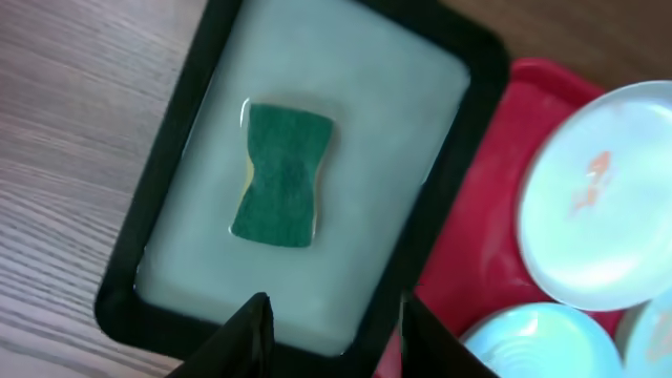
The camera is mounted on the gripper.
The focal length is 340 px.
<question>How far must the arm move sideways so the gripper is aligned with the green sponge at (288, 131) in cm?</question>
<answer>3.0 centimetres left</answer>
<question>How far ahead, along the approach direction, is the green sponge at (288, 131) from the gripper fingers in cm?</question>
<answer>around 13.9 centimetres</answer>
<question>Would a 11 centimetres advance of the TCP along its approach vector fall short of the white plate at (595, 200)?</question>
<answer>yes</answer>
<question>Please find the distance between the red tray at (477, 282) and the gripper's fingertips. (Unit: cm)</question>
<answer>around 23.0 centimetres</answer>
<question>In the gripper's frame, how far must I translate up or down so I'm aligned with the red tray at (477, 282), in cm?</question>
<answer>12.5 centimetres down</answer>
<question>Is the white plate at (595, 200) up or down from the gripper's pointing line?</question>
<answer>down</answer>
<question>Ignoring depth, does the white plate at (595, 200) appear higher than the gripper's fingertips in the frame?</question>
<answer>yes</answer>
